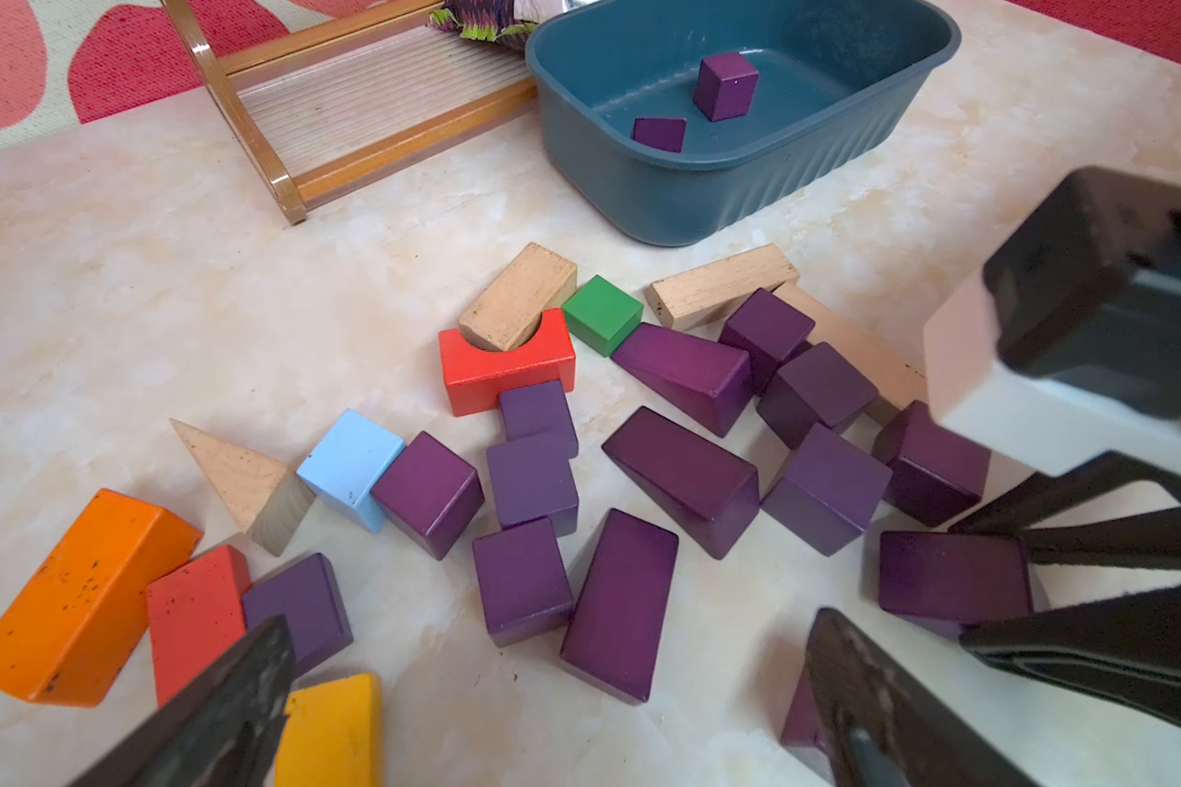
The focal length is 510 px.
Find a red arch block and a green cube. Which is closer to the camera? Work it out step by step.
Red arch block: at (479, 373), depth ≈ 21.8 cm
Green cube: at (605, 313), depth ≈ 24.9 cm
Compare the depths: 21.8 < 24.9
Answer: red arch block
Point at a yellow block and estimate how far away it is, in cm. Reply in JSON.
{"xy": [328, 760], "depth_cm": 15.4}
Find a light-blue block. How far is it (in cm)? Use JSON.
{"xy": [358, 448], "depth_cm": 19.7}
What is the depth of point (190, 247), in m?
0.305
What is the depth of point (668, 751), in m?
0.167
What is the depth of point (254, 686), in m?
0.083
